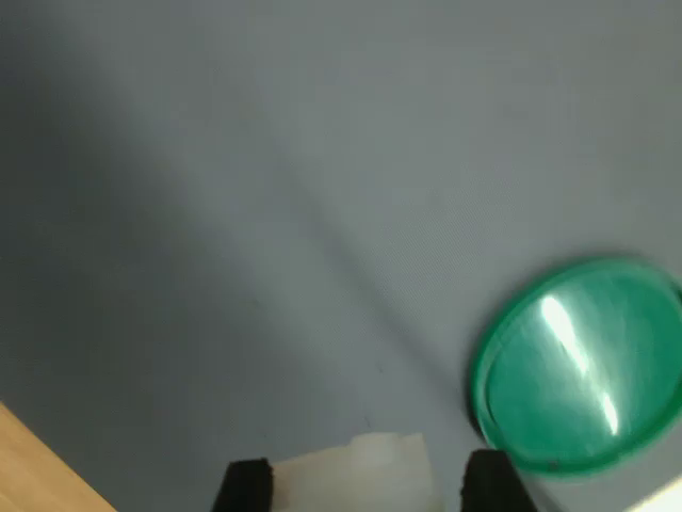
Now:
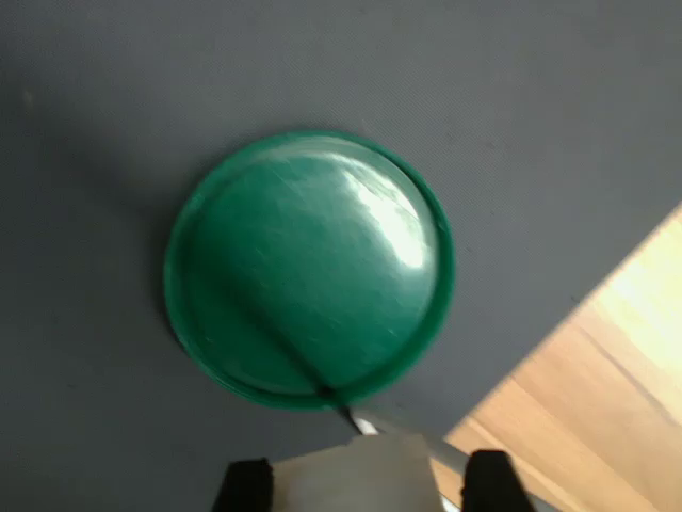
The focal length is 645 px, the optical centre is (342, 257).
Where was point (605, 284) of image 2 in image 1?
out of view
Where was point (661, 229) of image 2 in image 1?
out of view
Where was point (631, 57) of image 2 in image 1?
out of view
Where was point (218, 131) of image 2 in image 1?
[562, 240]
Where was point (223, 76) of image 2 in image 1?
[582, 198]
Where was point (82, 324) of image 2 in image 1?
[398, 373]
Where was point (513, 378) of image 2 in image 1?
out of view
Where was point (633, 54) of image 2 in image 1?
out of view
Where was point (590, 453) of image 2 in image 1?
out of view
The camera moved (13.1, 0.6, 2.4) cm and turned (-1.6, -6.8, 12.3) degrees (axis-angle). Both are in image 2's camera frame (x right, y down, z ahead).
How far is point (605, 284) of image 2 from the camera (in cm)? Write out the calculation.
Same point in image 1: out of view, so can't triangulate
Depth ≈ 22.1 cm
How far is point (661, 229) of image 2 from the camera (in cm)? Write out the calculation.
Same point in image 1: out of view, so can't triangulate
Depth ≈ 21.8 cm
